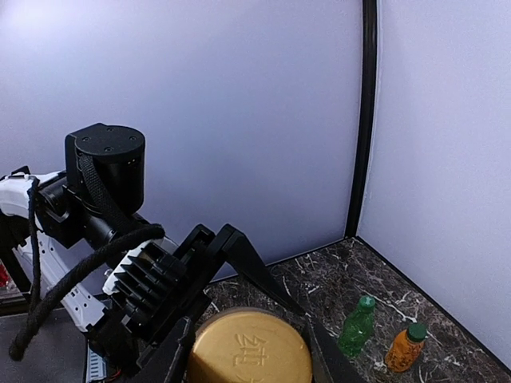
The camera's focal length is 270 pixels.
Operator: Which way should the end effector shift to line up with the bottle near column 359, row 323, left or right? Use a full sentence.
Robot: For alignment with the bottle near column 359, row 323, the direction of travel is right.
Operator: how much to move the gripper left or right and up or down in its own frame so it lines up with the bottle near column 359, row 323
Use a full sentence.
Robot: To line the gripper up with the bottle near column 359, row 323 in its own frame, it should move 20.6 cm right and 32.1 cm down.
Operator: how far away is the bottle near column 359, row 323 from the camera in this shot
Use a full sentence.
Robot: The z-distance from the camera to the bottle near column 359, row 323 is 43.8 cm.
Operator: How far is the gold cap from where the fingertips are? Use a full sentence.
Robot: Distance from the claw tips to the gold cap is estimated at 1.8 cm.
